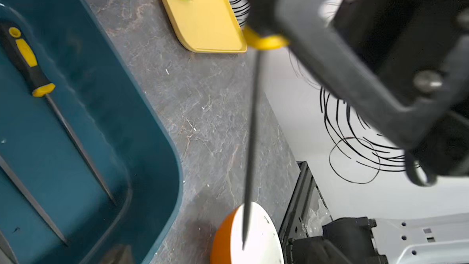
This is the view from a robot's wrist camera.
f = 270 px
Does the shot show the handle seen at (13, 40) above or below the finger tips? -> above
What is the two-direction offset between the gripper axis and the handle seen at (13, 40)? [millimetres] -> left: 167, up: 34
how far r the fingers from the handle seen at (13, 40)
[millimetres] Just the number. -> 228
